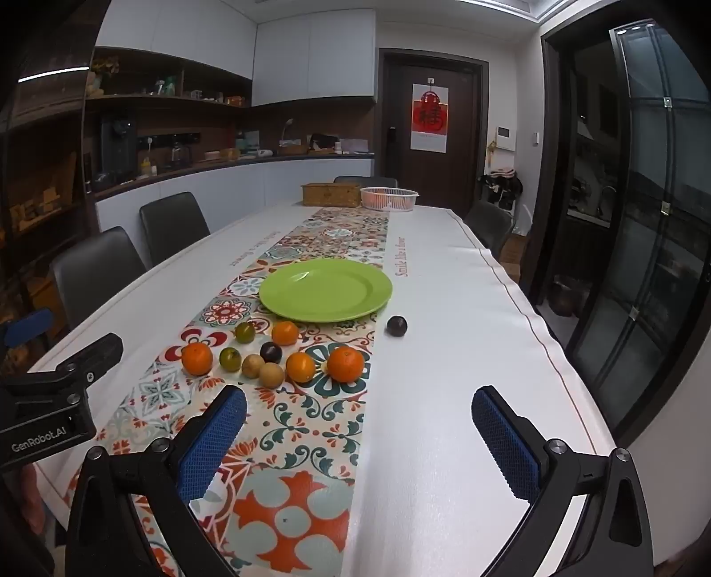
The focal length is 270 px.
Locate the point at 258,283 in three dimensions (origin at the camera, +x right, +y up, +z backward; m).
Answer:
(-0.193, 0.041, -0.496)

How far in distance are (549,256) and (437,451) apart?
206.5 cm

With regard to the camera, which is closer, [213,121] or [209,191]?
[209,191]

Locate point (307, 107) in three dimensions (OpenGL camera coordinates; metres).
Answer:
(-0.457, 1.734, -1.909)

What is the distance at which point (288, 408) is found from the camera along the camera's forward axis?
0.259m

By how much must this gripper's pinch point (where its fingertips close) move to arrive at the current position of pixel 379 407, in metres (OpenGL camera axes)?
(0.019, -0.067, -0.137)

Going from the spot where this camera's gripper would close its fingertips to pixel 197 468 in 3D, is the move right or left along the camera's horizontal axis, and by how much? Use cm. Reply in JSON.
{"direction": "left", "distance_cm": 5.1}

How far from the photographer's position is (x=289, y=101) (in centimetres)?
168.2

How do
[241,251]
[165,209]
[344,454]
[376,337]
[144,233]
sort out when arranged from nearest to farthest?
[344,454], [376,337], [241,251], [144,233], [165,209]

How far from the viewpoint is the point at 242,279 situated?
20.08 inches

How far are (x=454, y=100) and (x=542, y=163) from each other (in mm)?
1063

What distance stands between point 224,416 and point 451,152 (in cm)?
267.8

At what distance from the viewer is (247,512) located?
0.158 meters

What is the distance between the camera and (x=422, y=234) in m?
0.814

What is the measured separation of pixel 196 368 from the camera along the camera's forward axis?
0.273m

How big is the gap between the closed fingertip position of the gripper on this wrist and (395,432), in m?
0.142

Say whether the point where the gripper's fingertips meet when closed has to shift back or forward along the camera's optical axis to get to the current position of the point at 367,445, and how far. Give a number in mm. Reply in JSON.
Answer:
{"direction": "forward", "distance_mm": 96}

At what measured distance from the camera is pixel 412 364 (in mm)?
322

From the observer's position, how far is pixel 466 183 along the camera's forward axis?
89.19 inches

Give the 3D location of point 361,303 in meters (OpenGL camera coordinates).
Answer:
(0.002, 0.003, -0.424)

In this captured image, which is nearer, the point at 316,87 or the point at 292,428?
the point at 292,428

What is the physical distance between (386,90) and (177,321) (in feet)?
8.257

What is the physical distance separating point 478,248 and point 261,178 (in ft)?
6.114

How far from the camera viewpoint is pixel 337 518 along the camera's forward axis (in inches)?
6.43

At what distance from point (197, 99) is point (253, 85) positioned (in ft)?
2.021

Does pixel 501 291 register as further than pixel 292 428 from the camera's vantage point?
Yes

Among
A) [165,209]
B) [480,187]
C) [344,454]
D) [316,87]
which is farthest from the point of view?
[480,187]
